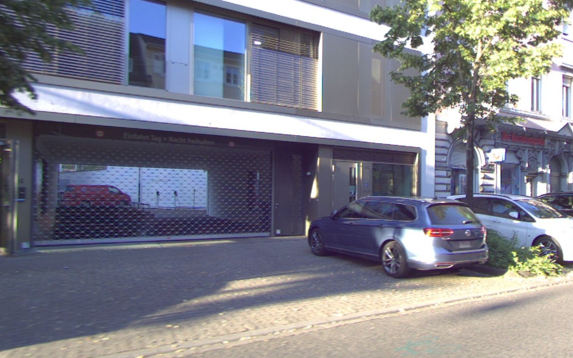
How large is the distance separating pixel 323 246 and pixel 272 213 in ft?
13.8

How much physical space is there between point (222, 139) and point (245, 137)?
683 millimetres

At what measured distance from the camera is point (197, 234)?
12.8 meters

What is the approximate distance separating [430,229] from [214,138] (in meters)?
7.84

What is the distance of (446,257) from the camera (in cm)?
692

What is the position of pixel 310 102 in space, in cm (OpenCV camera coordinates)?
(79, -237, 1344)

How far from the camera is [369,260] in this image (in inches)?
356

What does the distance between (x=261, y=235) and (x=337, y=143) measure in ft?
12.9

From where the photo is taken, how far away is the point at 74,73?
10.8 metres

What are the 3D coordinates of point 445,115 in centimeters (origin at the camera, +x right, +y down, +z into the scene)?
(634, -246, 1601)

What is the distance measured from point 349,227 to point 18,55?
6.29m

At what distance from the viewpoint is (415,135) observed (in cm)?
1523

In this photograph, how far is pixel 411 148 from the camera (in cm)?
1520

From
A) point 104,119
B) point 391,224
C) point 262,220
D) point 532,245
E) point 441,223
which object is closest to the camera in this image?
point 441,223

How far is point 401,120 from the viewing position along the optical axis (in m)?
14.9

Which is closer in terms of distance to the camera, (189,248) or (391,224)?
(391,224)

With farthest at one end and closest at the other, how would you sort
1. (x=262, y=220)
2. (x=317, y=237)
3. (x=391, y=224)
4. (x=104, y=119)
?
(x=262, y=220), (x=104, y=119), (x=317, y=237), (x=391, y=224)

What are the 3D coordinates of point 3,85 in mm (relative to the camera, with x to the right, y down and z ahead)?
(-3793, -1206, 6023)

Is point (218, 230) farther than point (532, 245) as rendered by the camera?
Yes

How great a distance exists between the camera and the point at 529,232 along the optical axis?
944cm

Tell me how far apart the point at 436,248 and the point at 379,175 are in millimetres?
32305

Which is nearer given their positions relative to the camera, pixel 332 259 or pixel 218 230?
pixel 332 259

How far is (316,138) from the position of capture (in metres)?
13.3
